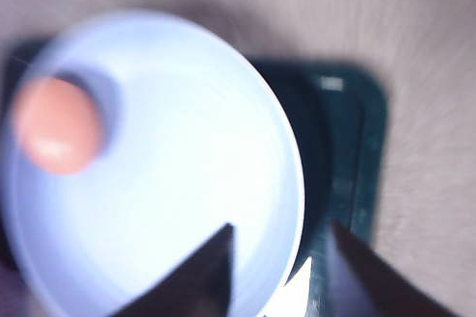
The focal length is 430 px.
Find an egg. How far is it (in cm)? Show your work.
Pixel: (56, 116)
Edges: (57, 78), (57, 172)
Size in pixels = 172 − 78 = 94 px
Physical size ≈ 5.7 cm
Depth = focal length × physical size ÷ size in pixels = 430 × 5.7 ÷ 94 = 26.1 cm
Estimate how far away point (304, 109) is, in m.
0.26
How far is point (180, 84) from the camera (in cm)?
27.1
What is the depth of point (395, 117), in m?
0.25
